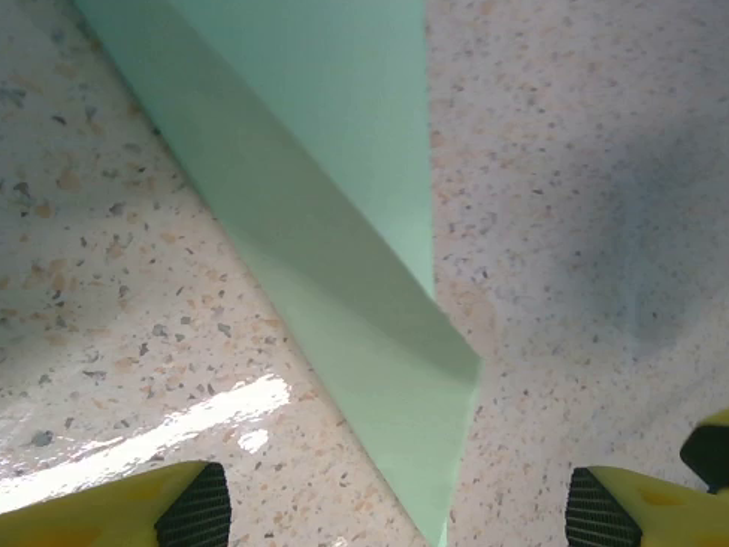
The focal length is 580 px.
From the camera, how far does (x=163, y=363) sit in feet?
0.43

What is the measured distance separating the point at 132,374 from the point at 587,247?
171mm

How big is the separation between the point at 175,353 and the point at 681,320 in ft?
0.86

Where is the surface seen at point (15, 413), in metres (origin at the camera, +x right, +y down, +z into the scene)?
(-0.068, 0.027, 0.114)

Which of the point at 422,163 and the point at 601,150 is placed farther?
the point at 601,150

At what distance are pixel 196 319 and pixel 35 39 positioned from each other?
0.204 feet

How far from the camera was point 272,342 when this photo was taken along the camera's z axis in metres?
0.15

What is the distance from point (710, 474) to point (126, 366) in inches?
7.14

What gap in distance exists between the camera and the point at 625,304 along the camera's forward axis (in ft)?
0.83

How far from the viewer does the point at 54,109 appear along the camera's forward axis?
0.354 ft

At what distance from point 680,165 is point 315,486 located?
212mm

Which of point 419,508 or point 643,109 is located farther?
point 643,109

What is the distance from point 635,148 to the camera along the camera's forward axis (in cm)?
23.1

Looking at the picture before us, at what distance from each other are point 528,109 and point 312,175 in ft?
0.27

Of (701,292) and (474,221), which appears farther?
(701,292)

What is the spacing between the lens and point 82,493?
0.255ft

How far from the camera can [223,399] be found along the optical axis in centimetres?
14.2

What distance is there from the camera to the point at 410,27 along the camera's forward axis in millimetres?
151

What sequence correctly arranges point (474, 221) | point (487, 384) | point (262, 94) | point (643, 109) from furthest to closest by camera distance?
1. point (643, 109)
2. point (487, 384)
3. point (474, 221)
4. point (262, 94)

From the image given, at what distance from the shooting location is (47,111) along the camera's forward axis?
10.7cm

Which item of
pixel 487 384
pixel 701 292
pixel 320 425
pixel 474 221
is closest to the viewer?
pixel 320 425

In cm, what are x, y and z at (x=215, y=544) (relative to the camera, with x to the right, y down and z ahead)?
(-2.3, 4.1, 8.9)

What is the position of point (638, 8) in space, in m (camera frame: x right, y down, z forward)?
(0.102, -0.099, 0.211)
